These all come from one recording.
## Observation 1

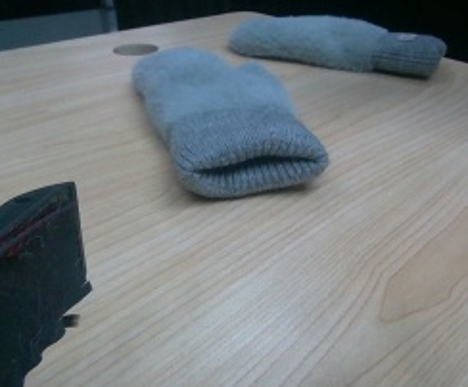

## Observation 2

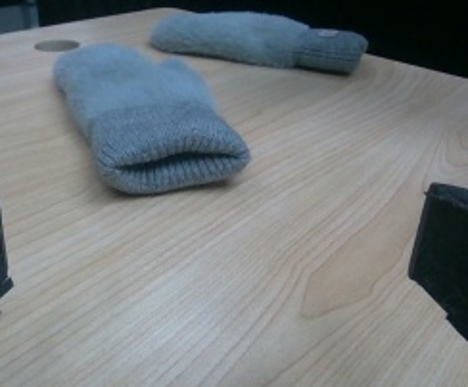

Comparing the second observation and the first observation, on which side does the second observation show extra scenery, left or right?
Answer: right
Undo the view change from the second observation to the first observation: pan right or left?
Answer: right
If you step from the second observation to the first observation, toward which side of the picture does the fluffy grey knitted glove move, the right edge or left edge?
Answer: right edge
